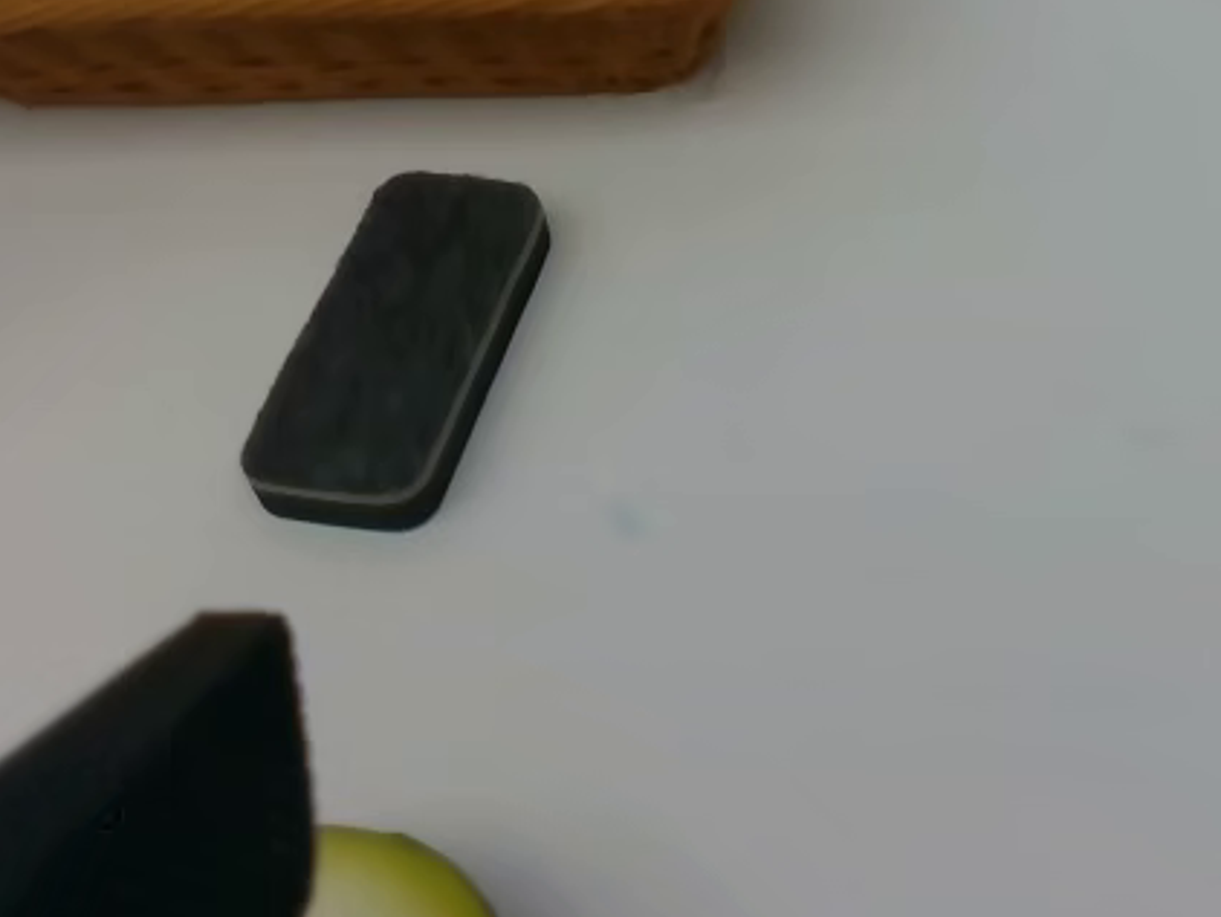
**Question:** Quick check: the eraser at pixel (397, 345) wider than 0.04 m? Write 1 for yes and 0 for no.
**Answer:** 1

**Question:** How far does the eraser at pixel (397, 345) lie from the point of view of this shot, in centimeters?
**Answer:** 47.1 cm

